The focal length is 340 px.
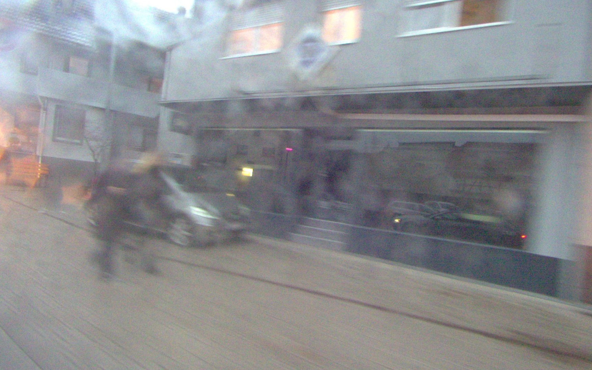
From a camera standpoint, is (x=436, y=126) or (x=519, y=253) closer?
(x=519, y=253)

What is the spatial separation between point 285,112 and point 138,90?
1152 centimetres

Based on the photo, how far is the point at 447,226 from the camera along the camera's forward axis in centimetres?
655

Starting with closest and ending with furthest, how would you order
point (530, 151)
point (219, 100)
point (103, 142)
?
point (219, 100) < point (530, 151) < point (103, 142)

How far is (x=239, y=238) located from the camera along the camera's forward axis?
704 centimetres

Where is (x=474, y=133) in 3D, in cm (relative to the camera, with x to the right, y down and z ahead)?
(342, -95, 637)

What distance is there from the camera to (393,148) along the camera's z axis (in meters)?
12.1

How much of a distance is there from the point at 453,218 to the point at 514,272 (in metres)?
1.39

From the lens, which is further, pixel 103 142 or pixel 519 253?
pixel 103 142

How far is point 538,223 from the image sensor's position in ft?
18.8

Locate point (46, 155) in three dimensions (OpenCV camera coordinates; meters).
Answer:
(-11.15, -1.27, 15.55)

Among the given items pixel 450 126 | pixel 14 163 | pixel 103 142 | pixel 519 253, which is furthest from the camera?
pixel 14 163

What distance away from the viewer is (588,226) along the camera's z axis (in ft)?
17.7

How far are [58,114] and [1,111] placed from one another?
273 cm

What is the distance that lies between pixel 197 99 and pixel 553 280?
9387 millimetres

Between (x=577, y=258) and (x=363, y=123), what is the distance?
14.8ft

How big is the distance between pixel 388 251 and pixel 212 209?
373 cm

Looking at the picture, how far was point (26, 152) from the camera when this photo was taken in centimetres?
1519

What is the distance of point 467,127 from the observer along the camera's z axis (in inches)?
253

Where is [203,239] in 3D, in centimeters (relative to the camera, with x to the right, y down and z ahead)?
(-175, 100, 644)

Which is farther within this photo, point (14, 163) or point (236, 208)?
point (14, 163)

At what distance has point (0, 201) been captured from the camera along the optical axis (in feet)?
33.7

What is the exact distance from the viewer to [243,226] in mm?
7239
